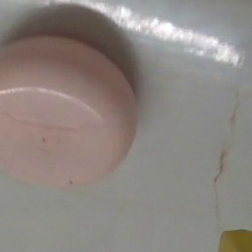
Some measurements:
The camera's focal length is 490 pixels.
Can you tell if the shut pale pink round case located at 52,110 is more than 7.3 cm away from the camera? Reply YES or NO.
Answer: YES
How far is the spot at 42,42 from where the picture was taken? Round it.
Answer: 13 cm
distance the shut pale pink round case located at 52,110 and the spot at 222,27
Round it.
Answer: 5 cm
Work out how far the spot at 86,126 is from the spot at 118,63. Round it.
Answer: 2 cm
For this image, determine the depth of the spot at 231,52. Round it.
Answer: 14 cm
